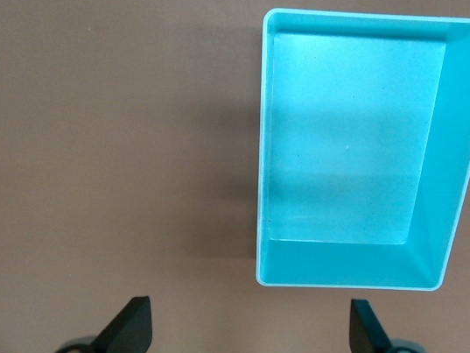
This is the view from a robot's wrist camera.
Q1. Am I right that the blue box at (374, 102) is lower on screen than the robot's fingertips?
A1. No.

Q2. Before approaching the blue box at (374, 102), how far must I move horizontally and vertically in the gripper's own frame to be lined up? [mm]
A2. Right: 145 millimetres, up: 136 millimetres.

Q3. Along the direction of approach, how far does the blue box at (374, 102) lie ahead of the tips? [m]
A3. Roughly 0.306 metres.

